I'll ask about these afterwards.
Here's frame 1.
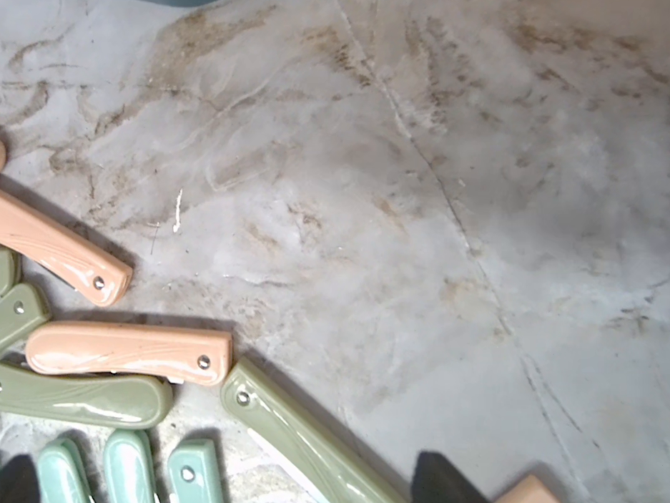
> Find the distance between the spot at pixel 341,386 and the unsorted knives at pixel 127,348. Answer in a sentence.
It's about 9.3 centimeters.
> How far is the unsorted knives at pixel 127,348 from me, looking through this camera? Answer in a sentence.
That's 20.3 centimeters.
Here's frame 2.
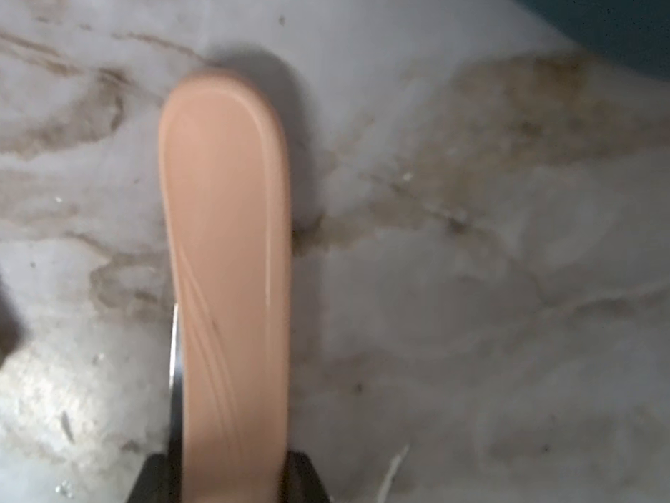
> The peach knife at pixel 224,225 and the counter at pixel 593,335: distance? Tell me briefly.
Looks like 7.5 centimeters.
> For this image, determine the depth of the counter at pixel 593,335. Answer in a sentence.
That's 10.8 centimeters.
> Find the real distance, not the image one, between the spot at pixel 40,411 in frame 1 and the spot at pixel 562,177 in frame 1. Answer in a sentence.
They're about 23.9 centimeters apart.
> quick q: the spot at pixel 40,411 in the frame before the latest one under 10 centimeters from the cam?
no
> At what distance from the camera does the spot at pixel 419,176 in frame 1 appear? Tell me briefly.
Depth: 20.5 centimeters.
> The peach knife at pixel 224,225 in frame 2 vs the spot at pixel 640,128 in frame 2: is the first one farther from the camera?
no
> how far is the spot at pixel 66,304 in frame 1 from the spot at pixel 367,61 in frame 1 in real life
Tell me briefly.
17.2 centimeters or so.
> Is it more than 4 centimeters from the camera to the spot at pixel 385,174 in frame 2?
yes
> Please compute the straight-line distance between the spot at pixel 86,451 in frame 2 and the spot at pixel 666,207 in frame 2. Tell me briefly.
~12.0 centimeters
